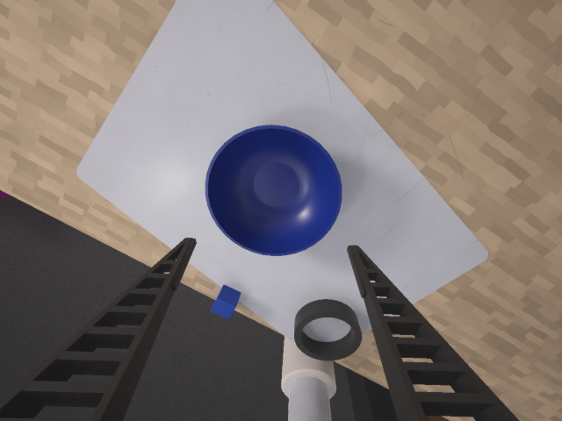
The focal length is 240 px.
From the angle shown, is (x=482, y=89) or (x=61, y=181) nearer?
(x=482, y=89)

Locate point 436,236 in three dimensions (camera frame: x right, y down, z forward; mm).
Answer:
(192, 32, 295)

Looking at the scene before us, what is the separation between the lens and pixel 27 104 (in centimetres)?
27.2

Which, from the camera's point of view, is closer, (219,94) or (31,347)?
(219,94)

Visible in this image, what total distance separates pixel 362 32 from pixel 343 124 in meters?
0.08

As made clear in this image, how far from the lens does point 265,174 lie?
0.28m

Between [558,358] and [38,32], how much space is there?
2.563 feet

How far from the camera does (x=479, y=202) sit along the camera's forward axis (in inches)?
10.90

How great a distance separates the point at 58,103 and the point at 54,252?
1.59 metres

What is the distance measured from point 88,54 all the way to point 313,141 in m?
0.25

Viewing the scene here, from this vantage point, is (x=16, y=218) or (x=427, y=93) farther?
(x=16, y=218)

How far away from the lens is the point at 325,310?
1.062ft

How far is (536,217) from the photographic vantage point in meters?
0.28

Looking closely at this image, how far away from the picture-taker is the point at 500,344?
0.35 metres

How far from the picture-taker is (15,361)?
181.4 cm

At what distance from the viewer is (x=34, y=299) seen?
5.080ft

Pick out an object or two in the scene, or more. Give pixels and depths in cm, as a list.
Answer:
- block (226, 302): 32.3 cm
- bowl (273, 190): 28.4 cm

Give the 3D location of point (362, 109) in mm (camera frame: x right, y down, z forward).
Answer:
(84, -105, 248)
